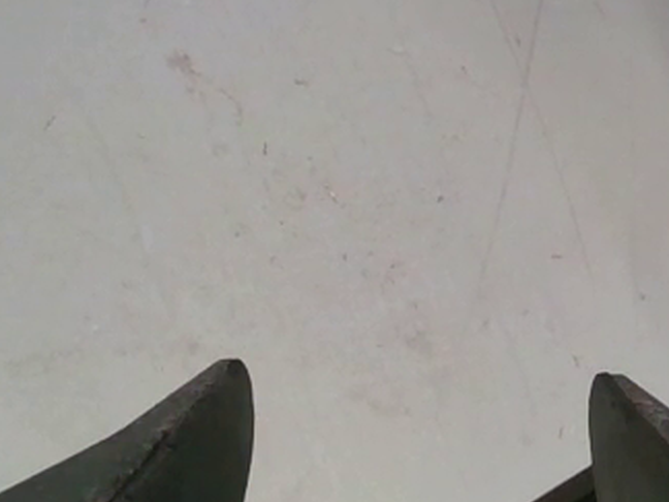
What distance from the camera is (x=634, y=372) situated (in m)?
0.491

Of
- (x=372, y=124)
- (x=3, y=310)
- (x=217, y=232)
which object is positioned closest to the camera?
(x=3, y=310)

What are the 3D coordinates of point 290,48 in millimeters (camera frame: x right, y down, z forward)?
(-20, -96, 429)

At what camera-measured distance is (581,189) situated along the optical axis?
19.08 inches

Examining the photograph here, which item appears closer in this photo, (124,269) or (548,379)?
(124,269)

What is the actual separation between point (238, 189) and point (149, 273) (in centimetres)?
5.6

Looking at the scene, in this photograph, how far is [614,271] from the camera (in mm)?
490

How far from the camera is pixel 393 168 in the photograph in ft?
1.457

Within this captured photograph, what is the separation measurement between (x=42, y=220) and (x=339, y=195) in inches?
5.28

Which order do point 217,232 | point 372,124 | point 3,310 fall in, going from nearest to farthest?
1. point 3,310
2. point 217,232
3. point 372,124

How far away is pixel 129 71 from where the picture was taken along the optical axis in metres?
0.401

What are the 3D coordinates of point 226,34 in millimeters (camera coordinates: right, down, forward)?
(-49, -99, 418)

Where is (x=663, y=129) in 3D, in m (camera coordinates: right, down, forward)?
(0.194, -0.072, 0.509)

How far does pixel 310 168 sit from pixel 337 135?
22 millimetres

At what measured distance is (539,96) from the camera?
1.570 feet

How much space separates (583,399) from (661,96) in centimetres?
18.5

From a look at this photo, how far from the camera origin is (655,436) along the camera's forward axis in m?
0.104

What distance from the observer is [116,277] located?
1.289 feet

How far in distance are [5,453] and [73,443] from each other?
2.6 cm

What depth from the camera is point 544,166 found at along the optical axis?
476mm

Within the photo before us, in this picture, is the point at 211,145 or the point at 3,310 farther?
the point at 211,145

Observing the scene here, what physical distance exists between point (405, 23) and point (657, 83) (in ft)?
0.542
